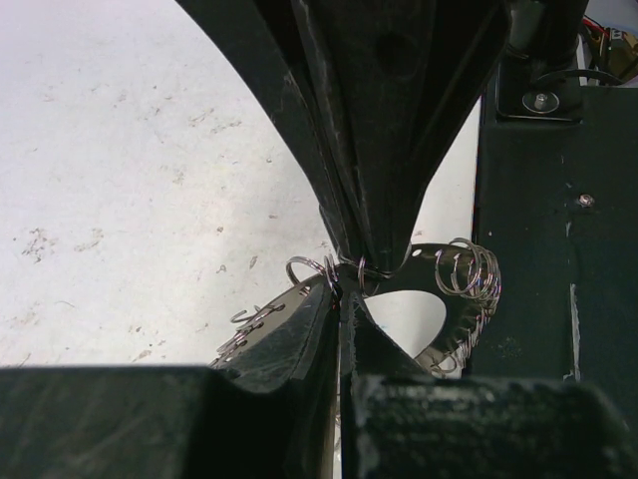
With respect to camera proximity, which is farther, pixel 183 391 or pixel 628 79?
pixel 628 79

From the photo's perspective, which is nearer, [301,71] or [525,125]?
[301,71]

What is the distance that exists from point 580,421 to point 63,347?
35.6 cm

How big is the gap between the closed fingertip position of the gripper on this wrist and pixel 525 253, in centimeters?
19.7

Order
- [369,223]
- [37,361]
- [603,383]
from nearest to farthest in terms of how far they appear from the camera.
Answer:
[369,223] < [603,383] < [37,361]

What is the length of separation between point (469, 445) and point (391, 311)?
26.3 cm

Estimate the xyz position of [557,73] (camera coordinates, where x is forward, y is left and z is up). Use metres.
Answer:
(0.346, -0.201, 0.140)

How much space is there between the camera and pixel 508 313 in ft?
0.89

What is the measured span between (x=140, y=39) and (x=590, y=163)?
51.2cm

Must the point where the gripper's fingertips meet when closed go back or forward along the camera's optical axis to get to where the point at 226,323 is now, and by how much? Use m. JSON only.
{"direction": "forward", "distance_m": 0.155}

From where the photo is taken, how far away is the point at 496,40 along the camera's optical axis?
10.4 centimetres

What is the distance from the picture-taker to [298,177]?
0.37m

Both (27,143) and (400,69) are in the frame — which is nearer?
(400,69)

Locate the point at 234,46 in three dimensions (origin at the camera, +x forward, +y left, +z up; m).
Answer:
(0.087, 0.017, 0.038)

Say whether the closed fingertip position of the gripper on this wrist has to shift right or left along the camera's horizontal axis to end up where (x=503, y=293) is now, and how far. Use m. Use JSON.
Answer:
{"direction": "right", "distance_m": 0.116}

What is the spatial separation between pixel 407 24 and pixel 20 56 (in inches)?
25.63

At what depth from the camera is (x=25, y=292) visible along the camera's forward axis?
0.35 m

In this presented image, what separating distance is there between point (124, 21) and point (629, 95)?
0.58 m

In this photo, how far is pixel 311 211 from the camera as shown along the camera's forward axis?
34.6 centimetres

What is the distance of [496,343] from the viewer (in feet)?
0.86

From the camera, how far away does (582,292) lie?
0.876ft

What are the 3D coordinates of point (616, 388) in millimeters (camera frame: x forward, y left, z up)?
(233, -172, -86)

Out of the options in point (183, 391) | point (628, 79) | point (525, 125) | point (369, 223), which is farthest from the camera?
point (628, 79)

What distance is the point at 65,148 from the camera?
1.454ft

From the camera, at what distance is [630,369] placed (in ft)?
0.78

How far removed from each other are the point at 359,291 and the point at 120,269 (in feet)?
0.89

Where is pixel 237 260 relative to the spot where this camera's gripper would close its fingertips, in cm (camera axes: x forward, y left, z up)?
(18.2, 6.8, 0.3)
